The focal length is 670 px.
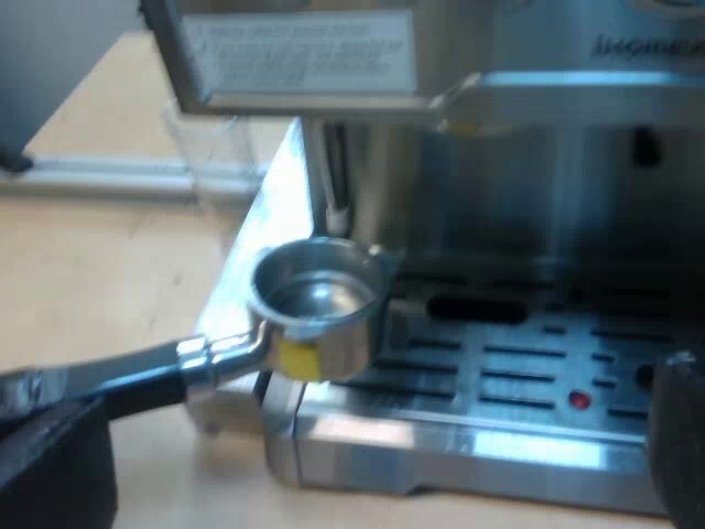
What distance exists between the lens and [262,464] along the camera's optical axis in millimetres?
391

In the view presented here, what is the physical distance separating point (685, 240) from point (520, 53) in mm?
223

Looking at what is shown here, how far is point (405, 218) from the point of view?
39.3cm

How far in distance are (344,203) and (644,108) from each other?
0.697 feet

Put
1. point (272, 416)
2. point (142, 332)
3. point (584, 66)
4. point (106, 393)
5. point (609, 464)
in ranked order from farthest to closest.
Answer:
1. point (142, 332)
2. point (272, 416)
3. point (609, 464)
4. point (106, 393)
5. point (584, 66)

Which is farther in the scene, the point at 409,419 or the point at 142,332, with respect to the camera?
the point at 142,332

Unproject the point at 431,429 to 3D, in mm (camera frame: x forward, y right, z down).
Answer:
(332, 34, 75)

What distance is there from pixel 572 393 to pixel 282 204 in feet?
0.77

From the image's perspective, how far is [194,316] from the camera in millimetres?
476

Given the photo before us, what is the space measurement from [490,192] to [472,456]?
140mm

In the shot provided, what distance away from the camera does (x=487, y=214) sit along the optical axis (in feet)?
1.25

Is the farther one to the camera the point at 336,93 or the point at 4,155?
the point at 4,155

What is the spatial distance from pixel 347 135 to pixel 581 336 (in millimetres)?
164

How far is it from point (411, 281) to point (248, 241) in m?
0.12

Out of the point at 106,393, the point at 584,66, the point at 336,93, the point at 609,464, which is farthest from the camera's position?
the point at 609,464

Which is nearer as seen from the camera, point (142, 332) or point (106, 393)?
point (106, 393)

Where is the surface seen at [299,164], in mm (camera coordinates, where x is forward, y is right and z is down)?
(495, -47, -83)

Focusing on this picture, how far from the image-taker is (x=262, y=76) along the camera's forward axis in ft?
0.70

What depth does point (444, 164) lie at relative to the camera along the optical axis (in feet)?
1.18

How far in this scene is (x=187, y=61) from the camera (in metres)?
0.21

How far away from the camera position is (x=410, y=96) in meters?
0.21

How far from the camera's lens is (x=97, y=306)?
494mm

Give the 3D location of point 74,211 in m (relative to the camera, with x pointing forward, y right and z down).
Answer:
(0.575, -0.244, -0.056)
